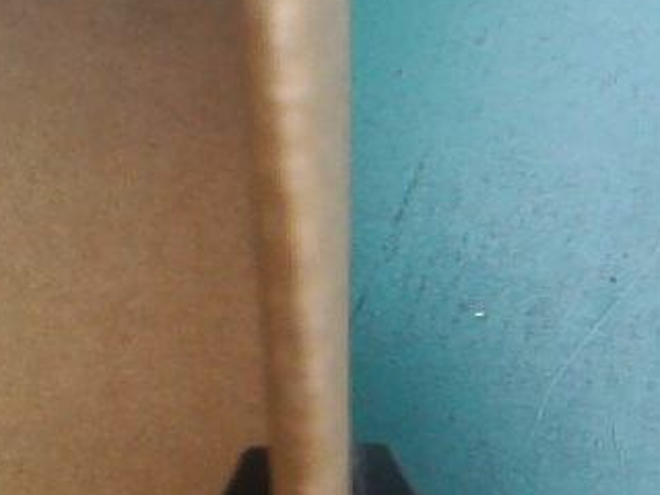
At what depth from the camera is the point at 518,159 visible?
380 mm

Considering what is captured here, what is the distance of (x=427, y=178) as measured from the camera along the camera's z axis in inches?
15.12

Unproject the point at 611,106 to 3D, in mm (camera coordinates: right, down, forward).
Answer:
(103, -52, 379)

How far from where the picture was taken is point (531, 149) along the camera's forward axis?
38.0 cm

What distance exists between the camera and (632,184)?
0.371 metres

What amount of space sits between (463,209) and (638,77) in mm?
80

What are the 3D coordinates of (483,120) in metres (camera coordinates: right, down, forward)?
(0.058, -0.048, 0.386)

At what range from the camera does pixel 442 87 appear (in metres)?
0.392

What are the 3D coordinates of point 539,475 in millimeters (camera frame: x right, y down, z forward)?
(71, 78, 350)

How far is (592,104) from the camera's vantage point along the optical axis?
38.1 centimetres

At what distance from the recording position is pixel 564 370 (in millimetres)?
358

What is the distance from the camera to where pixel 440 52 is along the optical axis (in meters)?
0.396

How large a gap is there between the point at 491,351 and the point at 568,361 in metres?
0.026

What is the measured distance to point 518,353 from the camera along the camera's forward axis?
14.24 inches
